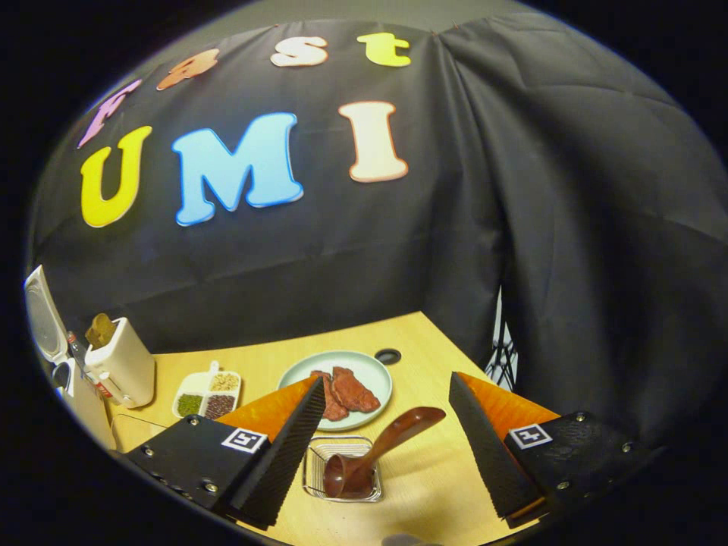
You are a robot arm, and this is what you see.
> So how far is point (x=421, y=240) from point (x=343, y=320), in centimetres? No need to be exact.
35
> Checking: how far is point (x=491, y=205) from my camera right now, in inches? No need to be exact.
25
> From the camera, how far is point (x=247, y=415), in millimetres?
84
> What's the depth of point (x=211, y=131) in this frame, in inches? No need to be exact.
18
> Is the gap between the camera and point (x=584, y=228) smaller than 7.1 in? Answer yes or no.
No
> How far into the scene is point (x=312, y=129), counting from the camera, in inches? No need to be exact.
22
